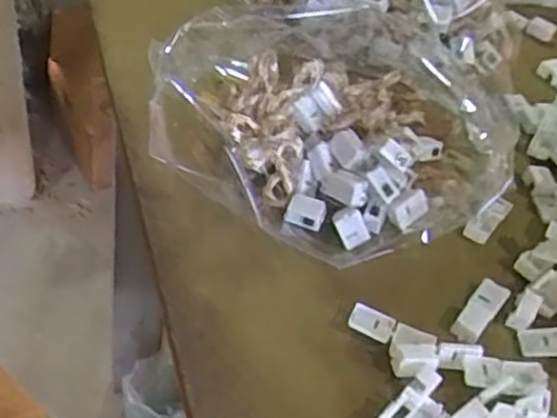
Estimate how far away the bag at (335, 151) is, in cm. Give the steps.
Edge pixels: (149, 135), (519, 135)
True span ≈ 27.1 cm
Span in the image = 519 - 149 = 370 px
Focal length ≈ 690 px
Distance = focal length * true span / span in the image = 690 * 27.1 / 370 = 50.5 cm
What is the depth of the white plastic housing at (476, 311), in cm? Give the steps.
Edge pixels: (498, 283), (459, 341)
True span ≈ 4.6 cm
Span in the image = sqrt((498 - 459)^2 + (341 - 283)^2) = 70 px
Distance = focal length * true span / span in the image = 690 * 4.6 / 70 = 45.3 cm
